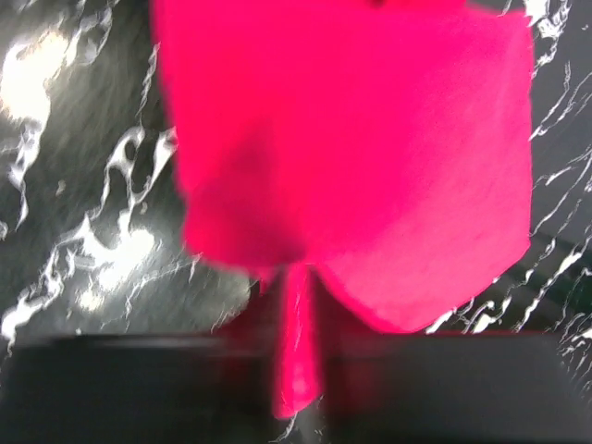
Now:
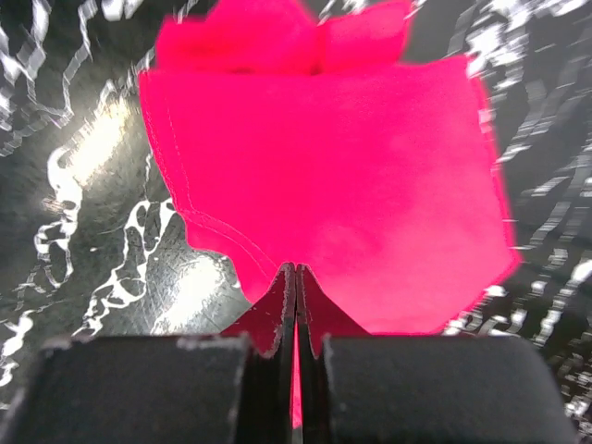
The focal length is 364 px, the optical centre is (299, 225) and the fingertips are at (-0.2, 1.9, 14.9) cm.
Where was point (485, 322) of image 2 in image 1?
[478, 307]
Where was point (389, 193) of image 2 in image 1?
[432, 168]
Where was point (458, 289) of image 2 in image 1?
[471, 277]
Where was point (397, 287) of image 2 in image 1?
[417, 271]
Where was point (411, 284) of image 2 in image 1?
[431, 269]
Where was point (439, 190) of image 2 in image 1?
[479, 170]
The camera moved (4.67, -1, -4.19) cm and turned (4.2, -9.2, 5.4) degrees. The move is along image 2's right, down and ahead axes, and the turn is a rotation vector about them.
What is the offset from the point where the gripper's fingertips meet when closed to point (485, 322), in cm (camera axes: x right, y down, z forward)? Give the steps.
Same point in image 1: (478, 307)
Lens distortion: small
With the camera's turn undone = (478, 307) rotated by (-4.2, 9.2, -5.4) degrees = (571, 323)
Disparity in x = 571 - 485 = 86 px
Pixels from centre = 571 - 299 = 272 px
Depth = (focal length · move right - pixels from centre · move ahead) / disparity = (364 · 4.67 - 272 · (-4.19)) / 86 = (1699.88 - (-1139.68)) / 86 = 2839.56 / 86 = 33.0 cm
Right of the camera ≈ 17.0 cm
Down from the camera ≈ 8.9 cm
Offset = (right, down, depth) - fingertips = (17.0, 8.9, 33.0) - (-0.2, 1.9, 14.9) = (17.2, 7.0, 18.1) cm
If I closed now, would that point be between the fingertips? no
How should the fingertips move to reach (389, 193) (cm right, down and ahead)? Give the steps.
Same point in image 1: (432, 168)
Lens distortion: small
With the camera's turn undone = (432, 168) rotated by (-4.2, 9.2, -5.4) degrees = (496, 176)
Disparity in x = 496 - 389 = 107 px
Pixels from centre = 496 - 299 = 197 px
Depth = (focal length · move right - pixels from centre · move ahead) / disparity = (364 · 4.67 - 197 · (-4.19)) / 107 = (1699.88 - (-825.43)) / 107 = 2525.31 / 107 = 23.6 cm
Right of the camera = (x - centre x) · depth / focal length = (389 - 299) · 23.6 / 364 = 5.8 cm
Down from the camera = (y - centre y) · depth / focal length = (193 - 225) · 23.6 / 364 = -2.1 cm
Offset = (right, down, depth) - fingertips = (5.8, -2.1, 23.6) - (-0.2, 1.9, 14.9) = (6.0, -4.0, 8.7) cm
If I closed now, would that point be between the fingertips? no
